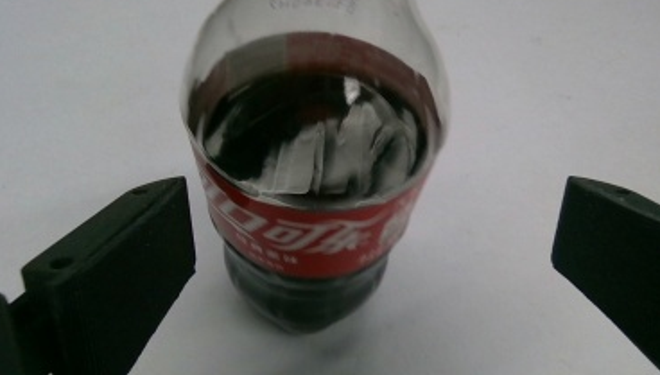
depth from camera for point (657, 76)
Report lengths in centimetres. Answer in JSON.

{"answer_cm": 28.1}

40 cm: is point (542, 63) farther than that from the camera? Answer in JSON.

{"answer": false}

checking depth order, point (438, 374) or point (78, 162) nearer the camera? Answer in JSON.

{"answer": "point (438, 374)"}

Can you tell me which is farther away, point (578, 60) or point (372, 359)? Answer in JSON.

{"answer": "point (578, 60)"}

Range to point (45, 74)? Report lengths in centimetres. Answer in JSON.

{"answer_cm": 22.6}

